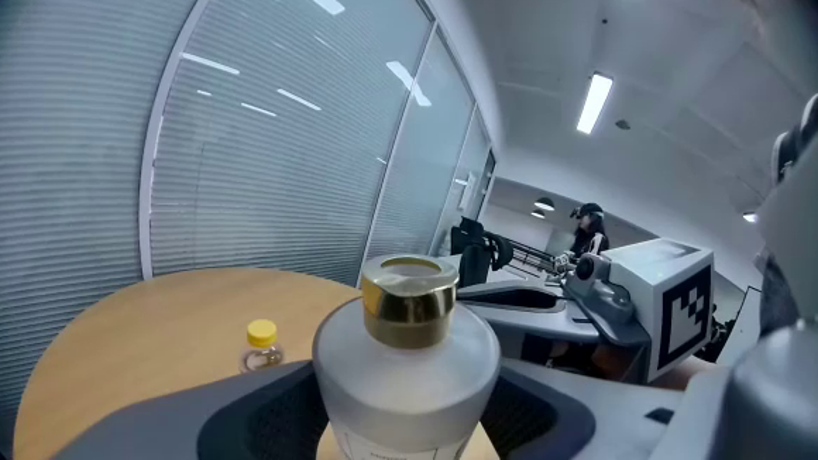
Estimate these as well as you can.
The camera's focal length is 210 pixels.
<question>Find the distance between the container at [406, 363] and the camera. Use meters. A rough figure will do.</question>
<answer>The container at [406, 363] has a depth from the camera of 0.07m.</answer>
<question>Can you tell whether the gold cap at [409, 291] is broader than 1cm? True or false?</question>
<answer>True</answer>
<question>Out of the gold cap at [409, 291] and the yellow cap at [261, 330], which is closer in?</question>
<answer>For the gold cap at [409, 291] versus the yellow cap at [261, 330], closer to the camera is the gold cap.</answer>
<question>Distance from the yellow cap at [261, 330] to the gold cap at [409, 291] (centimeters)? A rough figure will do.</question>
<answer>The gold cap at [409, 291] and the yellow cap at [261, 330] sit about 28cm from each other.</answer>
